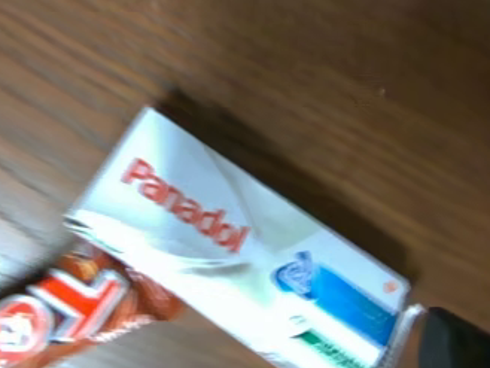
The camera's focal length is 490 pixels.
The box less wide than 0.022 meters? Return JSON. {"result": false}
how long the box in real life
I need it in m. Return JSON. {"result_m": 0.125}
How far away does the box sit from the point where this was shot in m? Return JSON. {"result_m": 0.171}
